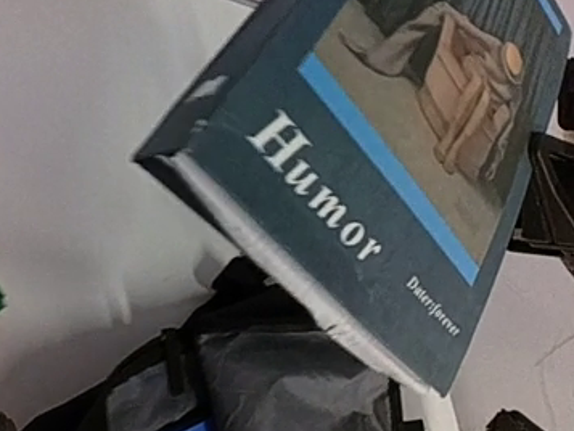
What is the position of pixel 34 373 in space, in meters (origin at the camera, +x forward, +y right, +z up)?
(0.320, -0.161, -0.105)

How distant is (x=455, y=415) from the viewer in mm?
834

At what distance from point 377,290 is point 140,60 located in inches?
14.92

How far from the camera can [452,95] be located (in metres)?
0.243

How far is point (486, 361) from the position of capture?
0.806m

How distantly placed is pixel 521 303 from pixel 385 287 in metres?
0.651

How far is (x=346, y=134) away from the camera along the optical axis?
199mm

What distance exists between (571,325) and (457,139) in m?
0.626

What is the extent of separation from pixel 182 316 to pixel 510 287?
54.3cm

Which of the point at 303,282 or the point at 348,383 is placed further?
the point at 348,383

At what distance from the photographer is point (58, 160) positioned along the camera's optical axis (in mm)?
387

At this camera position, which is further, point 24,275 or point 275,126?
point 24,275

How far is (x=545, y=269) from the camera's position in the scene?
2.452ft

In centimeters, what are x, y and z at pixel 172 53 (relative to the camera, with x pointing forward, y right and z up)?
(53.7, -11.7, 16.5)

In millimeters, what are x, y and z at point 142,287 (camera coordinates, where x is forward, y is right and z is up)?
(416, -112, -57)

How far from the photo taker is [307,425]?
16.01 inches

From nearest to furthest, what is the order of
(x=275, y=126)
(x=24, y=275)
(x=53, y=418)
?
(x=275, y=126) → (x=53, y=418) → (x=24, y=275)

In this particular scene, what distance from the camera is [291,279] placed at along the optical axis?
18.6 cm

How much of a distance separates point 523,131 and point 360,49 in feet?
0.449

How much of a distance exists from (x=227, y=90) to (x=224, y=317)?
24.5 centimetres

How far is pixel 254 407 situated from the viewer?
36.8 cm

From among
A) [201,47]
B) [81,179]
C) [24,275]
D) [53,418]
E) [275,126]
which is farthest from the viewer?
[201,47]
